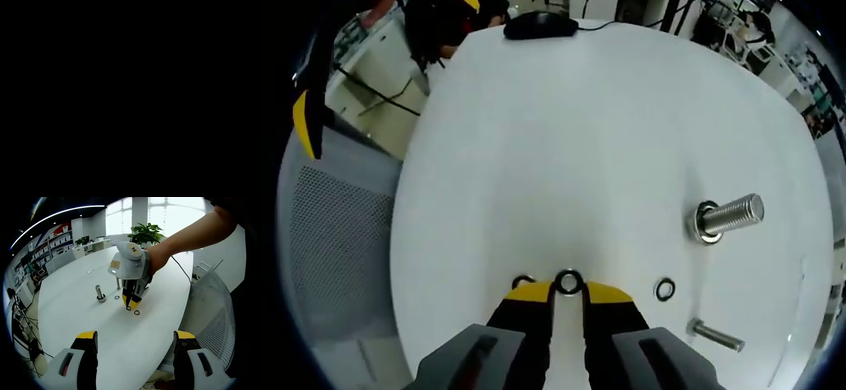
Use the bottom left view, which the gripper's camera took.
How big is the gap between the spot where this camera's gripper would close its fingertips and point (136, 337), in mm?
108

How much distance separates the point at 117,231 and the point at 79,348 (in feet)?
11.937

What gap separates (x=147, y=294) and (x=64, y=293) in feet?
1.362

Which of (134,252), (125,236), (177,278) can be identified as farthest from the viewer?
(125,236)

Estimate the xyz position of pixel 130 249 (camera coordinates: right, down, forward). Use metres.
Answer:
(-0.004, -0.073, 0.122)

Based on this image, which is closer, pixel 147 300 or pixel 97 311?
pixel 97 311

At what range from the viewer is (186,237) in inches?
5.74

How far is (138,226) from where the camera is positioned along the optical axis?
27.74 inches

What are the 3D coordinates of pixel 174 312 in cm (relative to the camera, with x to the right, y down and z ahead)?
(14.4, 6.0, 27.0)

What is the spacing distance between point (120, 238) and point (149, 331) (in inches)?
133.36

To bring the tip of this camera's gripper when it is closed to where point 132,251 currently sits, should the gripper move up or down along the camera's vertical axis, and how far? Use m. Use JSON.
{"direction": "up", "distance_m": 0.128}

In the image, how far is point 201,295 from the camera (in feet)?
0.947

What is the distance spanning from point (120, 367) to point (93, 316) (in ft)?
0.604

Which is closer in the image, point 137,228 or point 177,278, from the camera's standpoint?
point 177,278

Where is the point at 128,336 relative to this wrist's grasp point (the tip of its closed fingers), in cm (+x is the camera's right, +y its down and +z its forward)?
(-1.7, 5.1, 9.6)

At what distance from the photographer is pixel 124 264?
0.139 m

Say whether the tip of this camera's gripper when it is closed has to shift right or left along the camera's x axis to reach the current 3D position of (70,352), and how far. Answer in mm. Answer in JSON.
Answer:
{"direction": "left", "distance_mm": 65}

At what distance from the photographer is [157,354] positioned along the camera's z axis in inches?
6.77

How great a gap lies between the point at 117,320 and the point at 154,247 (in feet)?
0.749

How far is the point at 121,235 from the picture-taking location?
259.9 cm

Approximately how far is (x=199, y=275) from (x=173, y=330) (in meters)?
1.453

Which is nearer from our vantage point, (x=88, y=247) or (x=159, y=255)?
(x=159, y=255)

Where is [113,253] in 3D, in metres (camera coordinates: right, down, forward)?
(-0.206, -0.445, 0.814)

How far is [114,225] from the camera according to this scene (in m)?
2.471

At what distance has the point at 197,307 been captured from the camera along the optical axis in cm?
26.6

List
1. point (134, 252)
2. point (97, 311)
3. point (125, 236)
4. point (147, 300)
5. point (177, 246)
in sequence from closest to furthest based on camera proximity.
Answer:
point (134, 252), point (177, 246), point (97, 311), point (147, 300), point (125, 236)

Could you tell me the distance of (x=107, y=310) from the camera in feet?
0.903
